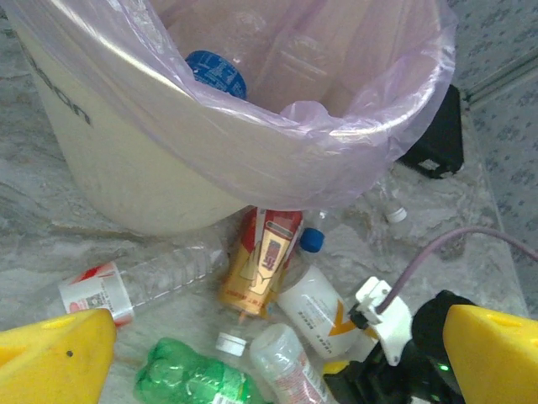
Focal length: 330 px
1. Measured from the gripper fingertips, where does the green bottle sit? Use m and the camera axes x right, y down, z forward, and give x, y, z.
(-0.090, 0.124, 0.210)
